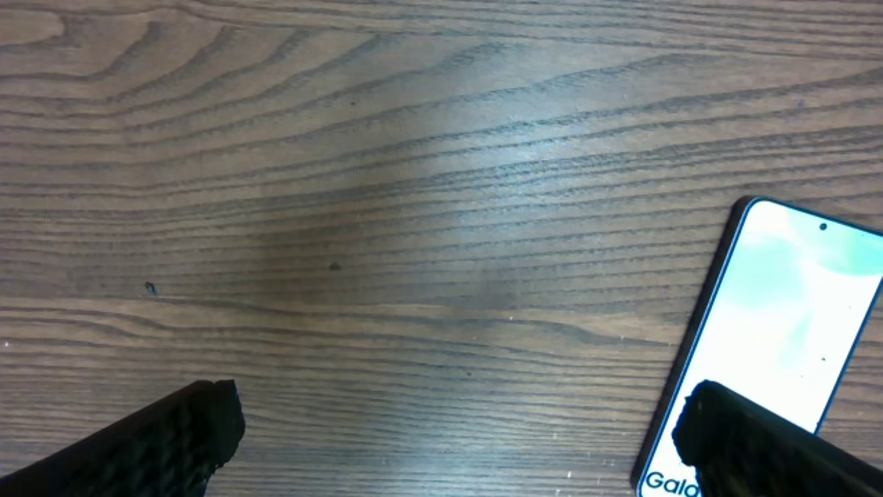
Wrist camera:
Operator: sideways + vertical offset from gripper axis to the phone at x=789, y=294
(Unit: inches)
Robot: Move the gripper 6.3 in right and 1.5 in down.
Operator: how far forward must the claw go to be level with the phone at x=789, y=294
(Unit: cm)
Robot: Roughly 10.5 cm ahead of the tips.
